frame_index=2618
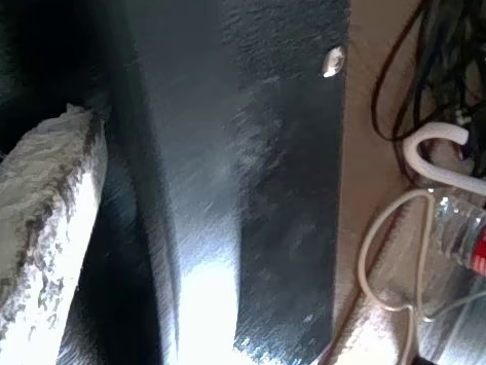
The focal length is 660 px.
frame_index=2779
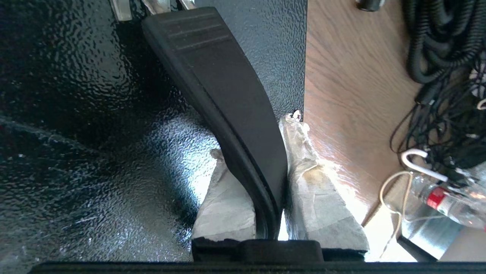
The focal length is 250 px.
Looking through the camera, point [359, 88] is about 52.5 centimeters away.
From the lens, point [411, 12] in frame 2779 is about 45.8 centimeters away.
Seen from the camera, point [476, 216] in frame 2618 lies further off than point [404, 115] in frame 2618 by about 12.1 centimeters.
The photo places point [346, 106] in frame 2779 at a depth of 52.5 centimeters.
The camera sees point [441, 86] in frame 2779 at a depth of 61.6 centimeters.
